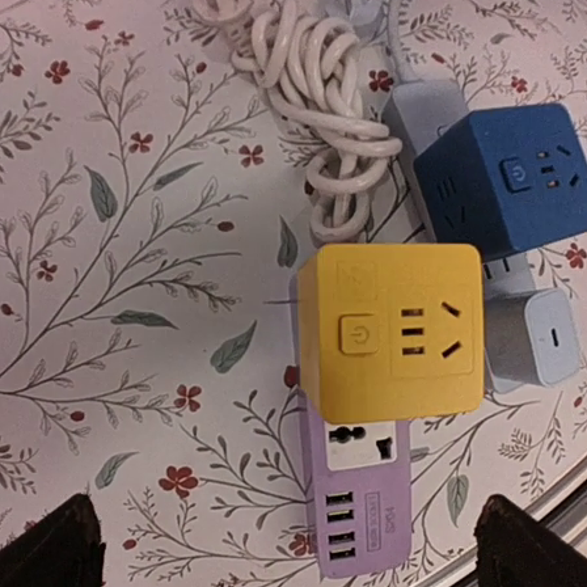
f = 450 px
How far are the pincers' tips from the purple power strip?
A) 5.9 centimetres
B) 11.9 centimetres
B
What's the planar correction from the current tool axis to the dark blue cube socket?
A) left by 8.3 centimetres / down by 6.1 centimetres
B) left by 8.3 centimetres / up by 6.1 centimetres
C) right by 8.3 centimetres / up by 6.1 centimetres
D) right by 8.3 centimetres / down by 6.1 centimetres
C
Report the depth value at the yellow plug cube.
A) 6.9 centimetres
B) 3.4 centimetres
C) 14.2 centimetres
C
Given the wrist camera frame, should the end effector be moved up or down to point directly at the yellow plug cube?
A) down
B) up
B
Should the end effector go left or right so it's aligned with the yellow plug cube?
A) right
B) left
A
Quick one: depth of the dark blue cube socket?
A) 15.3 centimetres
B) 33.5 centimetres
A
